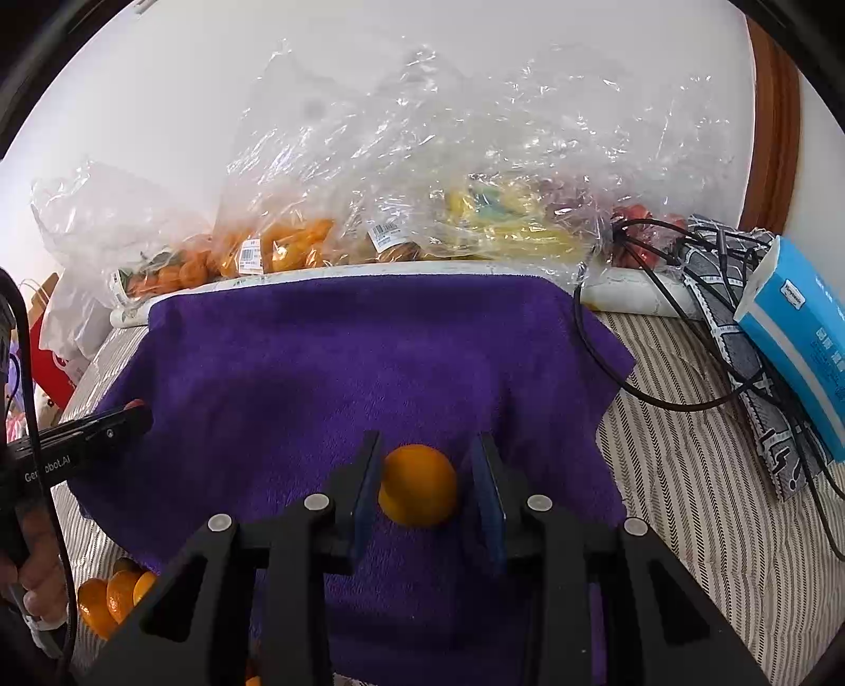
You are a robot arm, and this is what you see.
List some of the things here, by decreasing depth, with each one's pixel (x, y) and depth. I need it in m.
1. orange fruit: [193, 273]; 0.316 m
2. orange fruit: [227, 267]; 0.313 m
3. orange fruit: [168, 281]; 0.304 m
4. orange fruit: [317, 230]; 0.285 m
5. orange fruit: [291, 256]; 0.272 m
6. orange fruit: [314, 259]; 0.268 m
7. clear plastic bag: [533, 166]; 0.203 m
8. purple cloth: [255, 395]; 0.194 m
9. orange fruit: [418, 488]; 0.116 m

